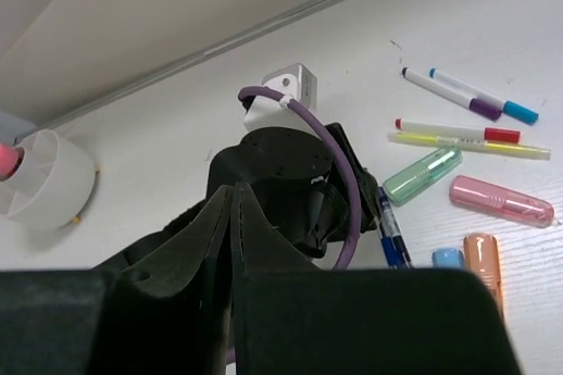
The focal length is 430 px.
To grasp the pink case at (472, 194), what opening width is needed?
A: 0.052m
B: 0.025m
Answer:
B
